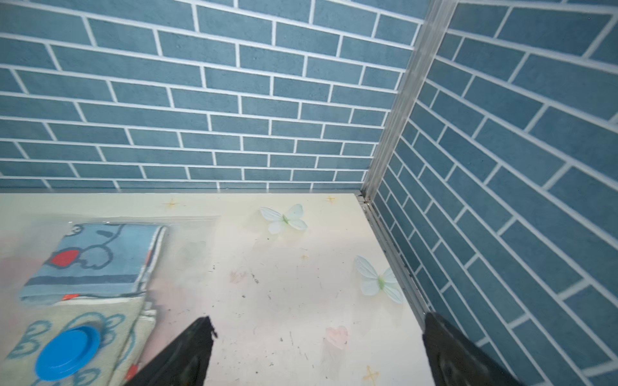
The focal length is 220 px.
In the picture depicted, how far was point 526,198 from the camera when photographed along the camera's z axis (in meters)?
0.302

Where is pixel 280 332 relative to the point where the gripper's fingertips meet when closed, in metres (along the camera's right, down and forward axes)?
(-0.049, 0.143, 0.244)

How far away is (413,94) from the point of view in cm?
48.8

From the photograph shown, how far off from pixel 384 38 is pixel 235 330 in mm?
546

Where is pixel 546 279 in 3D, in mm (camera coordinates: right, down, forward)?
(306, 97, 282)

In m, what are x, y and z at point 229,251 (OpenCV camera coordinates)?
(-0.163, 0.094, 0.427)

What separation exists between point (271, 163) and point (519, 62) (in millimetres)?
472

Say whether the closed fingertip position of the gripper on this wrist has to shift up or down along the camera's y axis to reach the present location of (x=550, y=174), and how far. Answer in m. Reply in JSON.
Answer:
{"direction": "up", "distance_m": 0.081}

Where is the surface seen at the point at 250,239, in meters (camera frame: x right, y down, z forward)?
(-0.129, 0.078, 0.455)

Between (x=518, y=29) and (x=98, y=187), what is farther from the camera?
(x=98, y=187)

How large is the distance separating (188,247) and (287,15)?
1.403 ft

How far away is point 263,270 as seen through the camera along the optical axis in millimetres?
409

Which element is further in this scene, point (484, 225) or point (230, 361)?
point (484, 225)

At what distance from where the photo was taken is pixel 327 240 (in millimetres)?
493

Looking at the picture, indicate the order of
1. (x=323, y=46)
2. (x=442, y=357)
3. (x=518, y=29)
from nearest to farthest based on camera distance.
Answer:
(x=442, y=357) < (x=518, y=29) < (x=323, y=46)

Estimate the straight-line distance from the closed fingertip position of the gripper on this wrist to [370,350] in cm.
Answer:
31.6

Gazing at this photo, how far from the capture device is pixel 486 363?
6.5cm

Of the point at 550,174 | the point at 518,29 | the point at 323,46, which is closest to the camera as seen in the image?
the point at 550,174

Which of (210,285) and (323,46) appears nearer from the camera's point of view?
(210,285)

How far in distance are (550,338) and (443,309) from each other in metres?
0.169

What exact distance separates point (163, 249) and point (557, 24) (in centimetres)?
66.2

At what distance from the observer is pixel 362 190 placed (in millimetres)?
659

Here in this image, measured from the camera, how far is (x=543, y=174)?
0.282 metres

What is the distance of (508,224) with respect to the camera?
32.6 cm

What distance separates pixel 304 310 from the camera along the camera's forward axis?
369 millimetres

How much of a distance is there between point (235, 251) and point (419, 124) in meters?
0.471

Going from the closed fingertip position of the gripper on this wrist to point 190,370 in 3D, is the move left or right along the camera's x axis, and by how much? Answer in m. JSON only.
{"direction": "left", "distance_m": 0.045}
